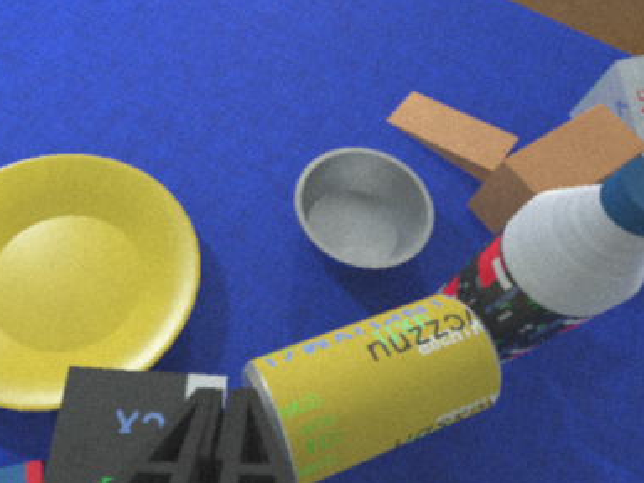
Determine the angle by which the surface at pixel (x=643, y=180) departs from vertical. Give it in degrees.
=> 90 deg
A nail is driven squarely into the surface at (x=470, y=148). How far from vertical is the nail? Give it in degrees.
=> 10 deg
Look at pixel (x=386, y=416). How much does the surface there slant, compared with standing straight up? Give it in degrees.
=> 55 deg
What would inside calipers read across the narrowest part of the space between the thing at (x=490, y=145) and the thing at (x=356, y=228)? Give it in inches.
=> 2.4 in
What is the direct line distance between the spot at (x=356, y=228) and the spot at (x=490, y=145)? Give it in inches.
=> 5.1 in
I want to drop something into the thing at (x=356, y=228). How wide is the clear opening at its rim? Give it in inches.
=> 3.2 in
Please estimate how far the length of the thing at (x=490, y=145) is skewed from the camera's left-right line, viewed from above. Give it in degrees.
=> 35 deg
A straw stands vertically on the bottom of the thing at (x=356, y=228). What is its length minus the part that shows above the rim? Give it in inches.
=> 1.2 in
